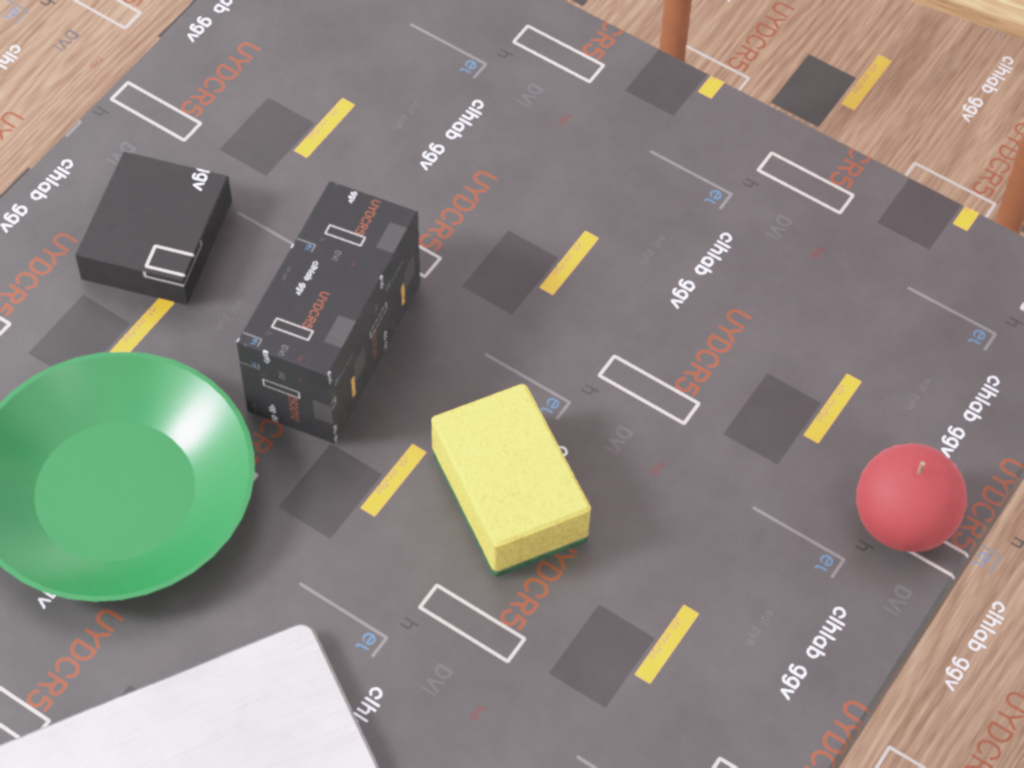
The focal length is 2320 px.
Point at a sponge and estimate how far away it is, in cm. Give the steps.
Location: (510, 480)
Endpoints: (472, 402), (549, 556)
Size in the image = √((549 - 472)² + (556 - 402)²) = 172 px
True size ≈ 9.7 cm
Depth = focal length · true size / size in the image = 2320 · 9.7 / 172 = 130.8 cm
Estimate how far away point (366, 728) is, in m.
1.245
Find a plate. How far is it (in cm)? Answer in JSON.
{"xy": [118, 475], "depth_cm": 132.2}
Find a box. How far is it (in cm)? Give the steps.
Location: (330, 312)
Endpoints: (271, 419), (388, 201)
Size in the image = √((388 - 271)² + (419 - 201)²) = 247 px
True size ≈ 14.3 cm
Depth = focal length · true size / size in the image = 2320 · 14.3 / 247 = 134.3 cm
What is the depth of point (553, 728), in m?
1.247
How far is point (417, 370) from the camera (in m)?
1.367
